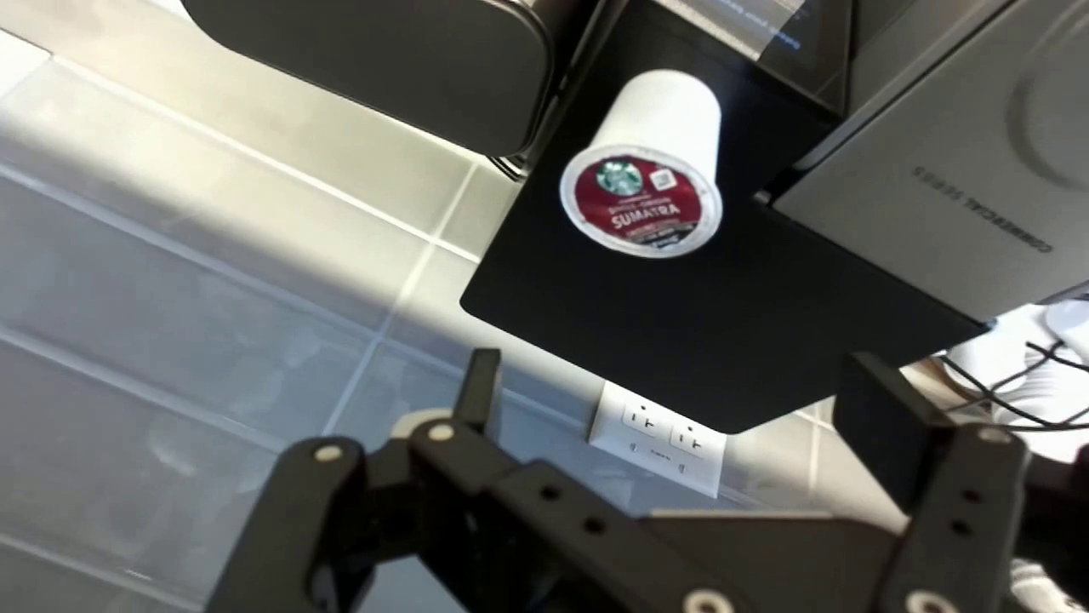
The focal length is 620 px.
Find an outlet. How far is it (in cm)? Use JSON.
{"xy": [659, 439], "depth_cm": 53.1}
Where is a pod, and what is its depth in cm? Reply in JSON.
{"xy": [651, 162], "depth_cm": 18.3}
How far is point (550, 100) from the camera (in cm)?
37.9
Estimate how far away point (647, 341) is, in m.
0.348
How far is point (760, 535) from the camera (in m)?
0.092
